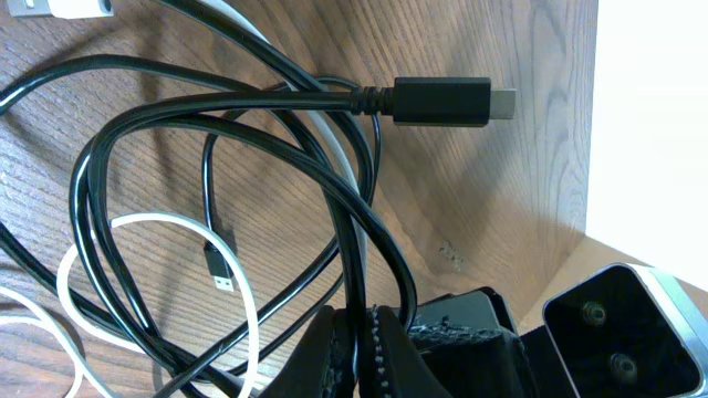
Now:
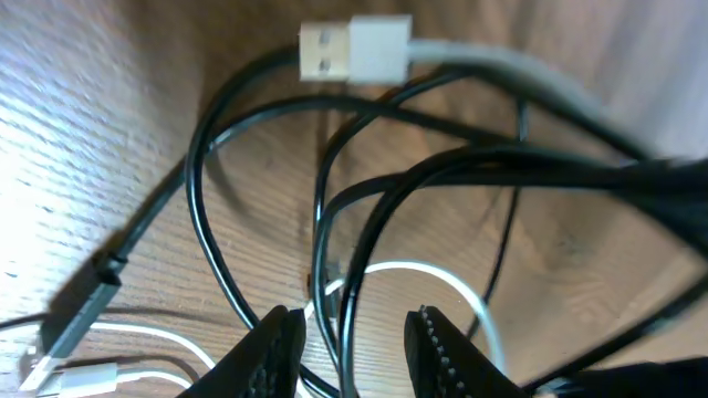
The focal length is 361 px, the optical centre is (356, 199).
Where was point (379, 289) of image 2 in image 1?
[269, 261]
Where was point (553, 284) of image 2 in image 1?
[439, 288]
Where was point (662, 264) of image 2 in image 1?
[541, 285]
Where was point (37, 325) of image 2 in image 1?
out of view
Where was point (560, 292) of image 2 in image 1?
hidden
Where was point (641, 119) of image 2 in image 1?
[489, 145]
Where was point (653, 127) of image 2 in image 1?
[501, 153]
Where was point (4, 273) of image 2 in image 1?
out of view
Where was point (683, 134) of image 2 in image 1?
[529, 164]
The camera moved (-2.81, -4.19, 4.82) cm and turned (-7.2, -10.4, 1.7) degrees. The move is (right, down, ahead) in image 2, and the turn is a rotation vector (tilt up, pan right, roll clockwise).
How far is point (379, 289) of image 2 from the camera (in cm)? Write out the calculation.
Same point in image 1: (269, 261)
Lens distortion: small
With the camera's turn undone = (269, 261) rotated by (7.2, 10.4, -1.7) degrees = (338, 215)
Parallax in y = 215 - 289 = -74 px
Pixels from centre = 215 - 199 = 16 px
Depth = (focal length * move down - pixels from centre * move ahead) / parallax = (361 * (-4.19) - 16 * 4.82) / (-74) = (-1512.59 - 77.12) / (-74) = -1589.71 / (-74) = 21.5 cm
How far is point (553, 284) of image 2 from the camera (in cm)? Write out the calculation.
Same point in image 1: (439, 288)
Lens distortion: small
With the camera's turn undone = (439, 288) rotated by (7.2, 10.4, -1.7) degrees = (511, 241)
Parallax in y = 241 - 284 = -43 px
Pixels from centre = 241 - 199 = 42 px
Depth = (focal length * move down - pixels from centre * move ahead) / parallax = (361 * (-4.19) - 42 * 4.82) / (-43) = (-1512.59 - 202.44) / (-43) = -1715.03 / (-43) = 39.9 cm
